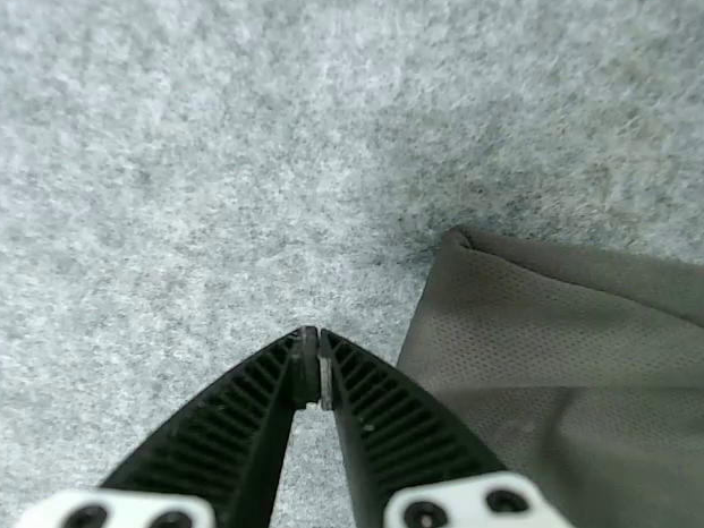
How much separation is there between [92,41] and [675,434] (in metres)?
0.182

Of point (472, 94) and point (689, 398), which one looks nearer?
point (472, 94)

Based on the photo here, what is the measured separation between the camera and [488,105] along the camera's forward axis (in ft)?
0.391

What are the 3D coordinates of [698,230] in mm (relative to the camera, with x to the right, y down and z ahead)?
(90, -9, 136)

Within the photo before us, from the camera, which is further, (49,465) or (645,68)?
(49,465)

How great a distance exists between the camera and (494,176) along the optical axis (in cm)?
12.8

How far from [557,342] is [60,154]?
0.442 ft

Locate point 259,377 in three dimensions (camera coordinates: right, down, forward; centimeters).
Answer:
(-2.0, 2.5, 11.2)

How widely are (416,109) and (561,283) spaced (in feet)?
0.194

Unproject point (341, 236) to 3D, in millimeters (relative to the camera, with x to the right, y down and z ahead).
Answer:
(-3, -7, 136)

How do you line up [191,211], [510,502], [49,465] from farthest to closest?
[49,465] → [191,211] → [510,502]

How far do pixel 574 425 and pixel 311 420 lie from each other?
0.080 metres

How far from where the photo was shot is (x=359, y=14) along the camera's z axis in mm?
109

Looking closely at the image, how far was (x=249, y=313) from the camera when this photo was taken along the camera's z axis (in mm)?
148

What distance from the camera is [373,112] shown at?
0.119m

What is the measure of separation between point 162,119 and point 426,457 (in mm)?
93

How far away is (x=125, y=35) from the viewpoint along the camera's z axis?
0.110m

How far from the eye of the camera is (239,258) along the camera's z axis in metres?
0.138

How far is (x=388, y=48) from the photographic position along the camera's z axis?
0.369ft

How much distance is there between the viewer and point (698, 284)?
14.1 centimetres

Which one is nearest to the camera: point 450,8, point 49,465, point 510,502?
point 510,502

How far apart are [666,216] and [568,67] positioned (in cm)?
4.9

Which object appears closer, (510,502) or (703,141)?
(510,502)
